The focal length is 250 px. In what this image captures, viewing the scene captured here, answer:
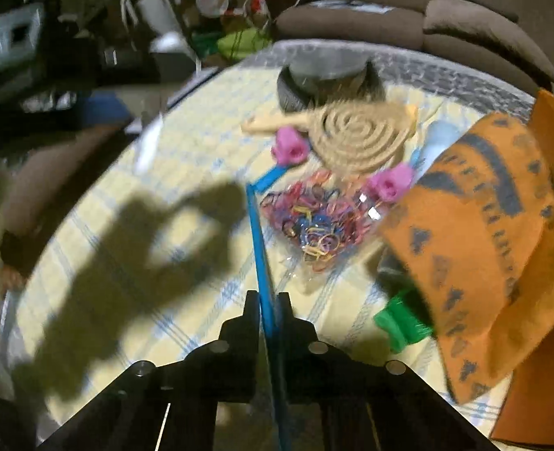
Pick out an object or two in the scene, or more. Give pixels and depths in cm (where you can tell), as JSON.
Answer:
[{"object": "tan spiral brush", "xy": [358, 136], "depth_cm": 20.4}, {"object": "orange printed cloth", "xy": [489, 247]}, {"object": "thin blue stick", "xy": [258, 230], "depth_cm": 16.7}]

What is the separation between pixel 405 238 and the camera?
0.334 ft

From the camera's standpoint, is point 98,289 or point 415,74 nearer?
point 98,289

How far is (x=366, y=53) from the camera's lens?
1.246ft

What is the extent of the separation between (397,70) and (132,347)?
492mm

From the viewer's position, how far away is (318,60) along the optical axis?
22.9 centimetres

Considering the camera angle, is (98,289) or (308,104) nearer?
(98,289)

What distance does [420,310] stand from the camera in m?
0.113

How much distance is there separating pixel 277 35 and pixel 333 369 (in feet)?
3.843

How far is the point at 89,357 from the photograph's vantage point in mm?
147

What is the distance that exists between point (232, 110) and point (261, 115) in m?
0.051

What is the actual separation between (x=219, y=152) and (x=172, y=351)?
0.643 feet

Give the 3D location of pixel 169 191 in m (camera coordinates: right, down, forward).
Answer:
(-0.107, -0.034, 0.233)

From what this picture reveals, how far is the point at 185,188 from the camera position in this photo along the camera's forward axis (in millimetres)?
231

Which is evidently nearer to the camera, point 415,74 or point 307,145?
point 307,145

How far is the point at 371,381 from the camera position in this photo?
63 millimetres

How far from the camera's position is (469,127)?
0.218 m

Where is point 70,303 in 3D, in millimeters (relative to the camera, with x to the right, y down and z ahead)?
(-209, 78, 183)
